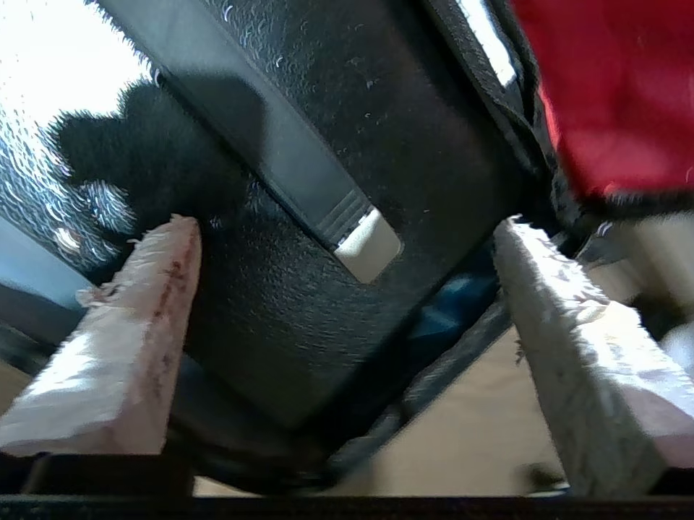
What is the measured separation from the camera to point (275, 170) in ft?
0.573

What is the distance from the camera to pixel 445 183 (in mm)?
217

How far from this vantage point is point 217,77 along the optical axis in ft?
0.519

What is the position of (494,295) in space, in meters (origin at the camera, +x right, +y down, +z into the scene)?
(0.069, 0.016, 0.224)

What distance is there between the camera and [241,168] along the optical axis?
0.574 ft

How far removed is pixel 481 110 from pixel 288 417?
6.52 inches

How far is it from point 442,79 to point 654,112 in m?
0.080

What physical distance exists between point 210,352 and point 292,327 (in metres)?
0.037

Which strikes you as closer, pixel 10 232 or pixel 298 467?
pixel 10 232

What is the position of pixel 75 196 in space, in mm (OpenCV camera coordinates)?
(-94, -22, 154)

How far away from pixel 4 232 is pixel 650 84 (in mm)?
234

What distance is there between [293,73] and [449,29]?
2.66 inches

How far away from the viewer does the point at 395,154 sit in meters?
0.202

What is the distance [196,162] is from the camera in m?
0.167

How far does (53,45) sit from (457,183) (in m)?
0.167

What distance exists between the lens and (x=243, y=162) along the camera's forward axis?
6.80 inches

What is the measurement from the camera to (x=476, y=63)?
19.9 cm

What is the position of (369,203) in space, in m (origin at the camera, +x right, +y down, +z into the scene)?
(0.009, -0.023, 0.191)

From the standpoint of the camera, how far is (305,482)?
0.204 metres

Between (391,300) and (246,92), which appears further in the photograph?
(391,300)

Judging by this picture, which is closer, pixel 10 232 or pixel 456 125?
pixel 10 232
